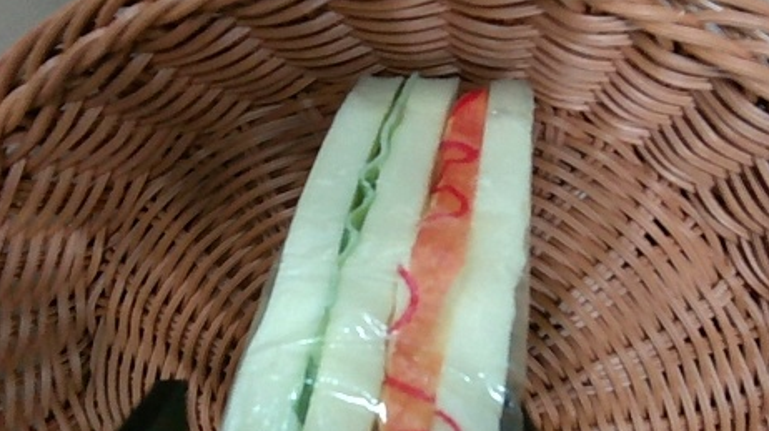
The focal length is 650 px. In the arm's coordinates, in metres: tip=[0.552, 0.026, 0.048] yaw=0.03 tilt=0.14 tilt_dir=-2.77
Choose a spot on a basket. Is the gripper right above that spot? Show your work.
Basket: at (94, 215)
Where the gripper would land: (364, 341)
Error right in the image ~ -0.079 m
Error up in the image ~ 0.040 m
Image right, in the arm's axes = (cos(yaw), sin(yaw)) = (cos(0.03), sin(0.03)) = (1.000, 0.030)
Image up, in the arm's axes = (-sin(yaw), cos(yaw)) = (-0.030, 1.000)
Move = error right * image right + error up * image up = -0.079 * (1.000, 0.030) + 0.040 * (-0.030, 1.000) = (-0.080, 0.038) m
Target = tip + move = (0.552, 0.026) + (-0.080, 0.038) = (0.472, 0.064) m
Distance to move = sqrt((-0.080)**2 + 0.038**2) = 0.089 m
Lined up (within 0.02 m)? 0.089 >= 0.02, so no
